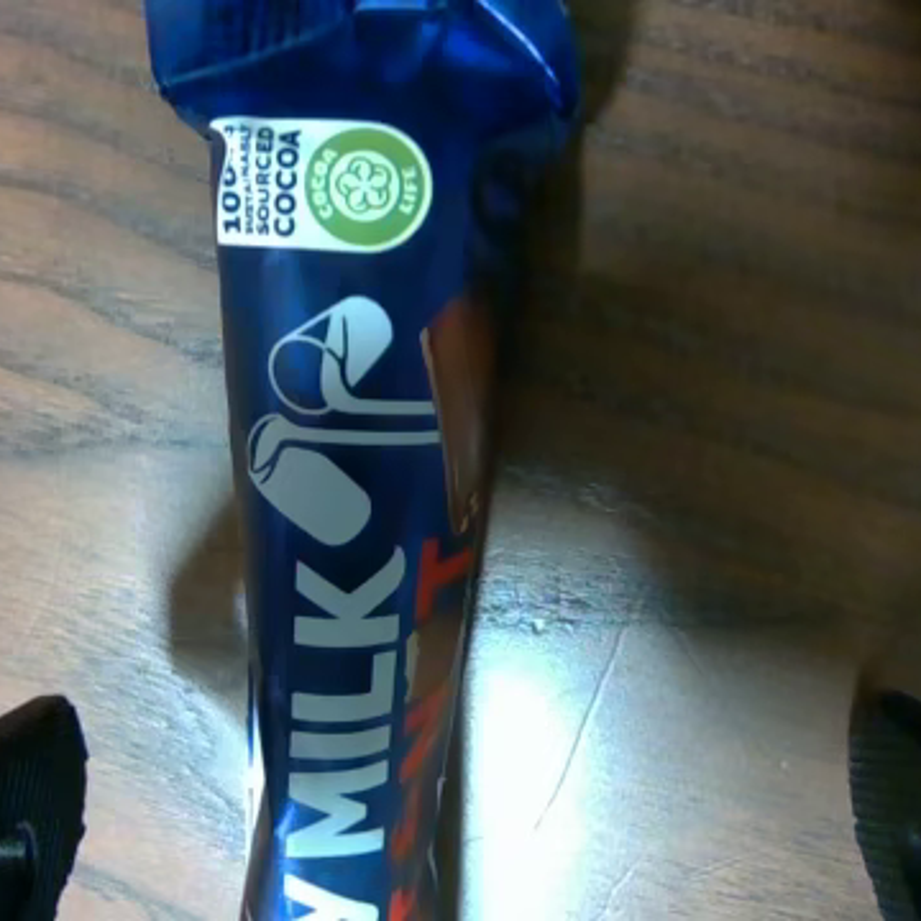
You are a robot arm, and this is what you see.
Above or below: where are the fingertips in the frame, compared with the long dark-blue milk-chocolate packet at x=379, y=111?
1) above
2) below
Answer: 2
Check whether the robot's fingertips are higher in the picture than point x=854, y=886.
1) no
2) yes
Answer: 2
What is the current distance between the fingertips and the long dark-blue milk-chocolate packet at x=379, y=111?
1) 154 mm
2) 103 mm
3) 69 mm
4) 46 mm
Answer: 3
